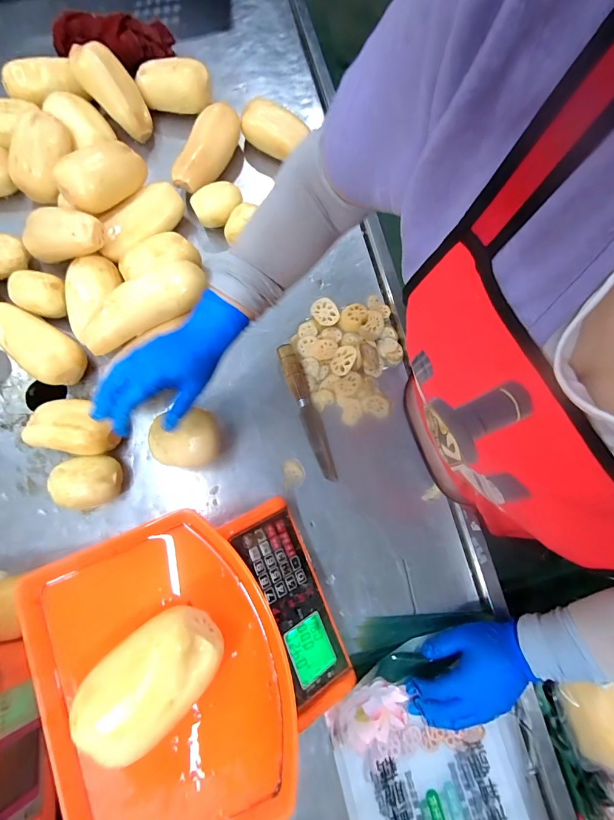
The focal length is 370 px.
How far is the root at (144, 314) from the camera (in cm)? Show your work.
Edge pixels: (82, 337), (204, 274)
Actual size: about 18.5 cm
Apparent size = sqrt((204 - 82)^2 + (337 - 274)^2) = 137 px
Depth = focal length * actual size / apparent size = 370 * 18.5 / 137 = 50.0 cm
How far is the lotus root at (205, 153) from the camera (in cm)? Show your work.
Edge pixels: (230, 106), (187, 192)
Actual size: about 15.7 cm
Apparent size = sqrt((230 - 187)^2 + (192 - 106)^2) = 96 px
Depth = focal length * actual size / apparent size = 370 * 15.7 / 96 = 60.5 cm
